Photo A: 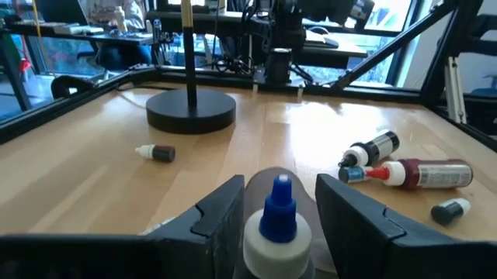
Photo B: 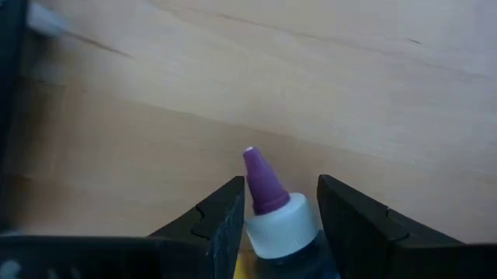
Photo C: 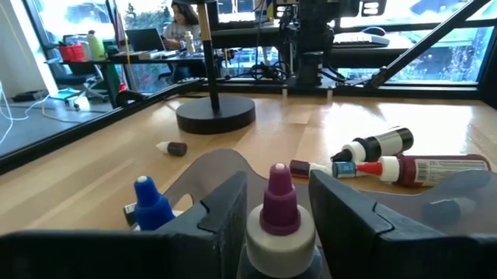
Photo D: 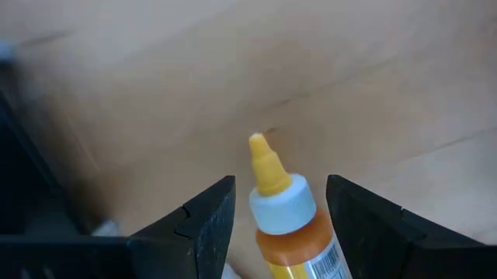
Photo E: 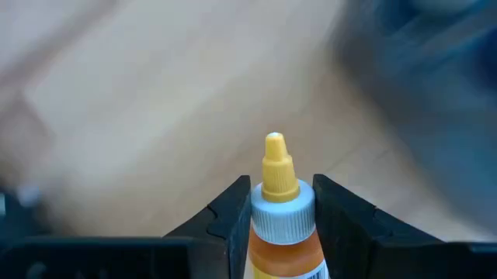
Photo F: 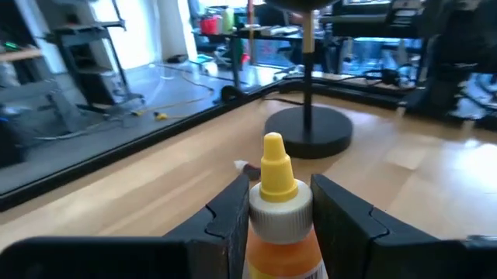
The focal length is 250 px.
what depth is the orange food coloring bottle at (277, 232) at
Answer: 0.091 m
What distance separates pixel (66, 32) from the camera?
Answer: 2.766 m
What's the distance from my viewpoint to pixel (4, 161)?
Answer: 2.292 m
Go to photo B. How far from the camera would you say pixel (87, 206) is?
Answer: 0.121 m
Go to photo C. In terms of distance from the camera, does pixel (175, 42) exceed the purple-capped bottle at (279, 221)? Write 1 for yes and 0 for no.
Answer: 1
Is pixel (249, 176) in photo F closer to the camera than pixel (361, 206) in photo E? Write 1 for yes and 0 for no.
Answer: 0
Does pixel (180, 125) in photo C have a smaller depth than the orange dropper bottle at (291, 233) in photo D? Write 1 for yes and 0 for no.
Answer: 0
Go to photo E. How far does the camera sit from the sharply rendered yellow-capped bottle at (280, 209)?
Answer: 0.089 m
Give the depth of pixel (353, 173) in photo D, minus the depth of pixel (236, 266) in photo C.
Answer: 0.047 m
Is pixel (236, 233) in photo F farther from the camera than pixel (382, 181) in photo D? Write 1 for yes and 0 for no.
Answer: 0
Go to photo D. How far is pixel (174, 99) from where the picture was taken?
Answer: 0.124 m
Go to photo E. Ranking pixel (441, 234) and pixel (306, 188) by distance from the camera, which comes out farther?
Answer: pixel (441, 234)
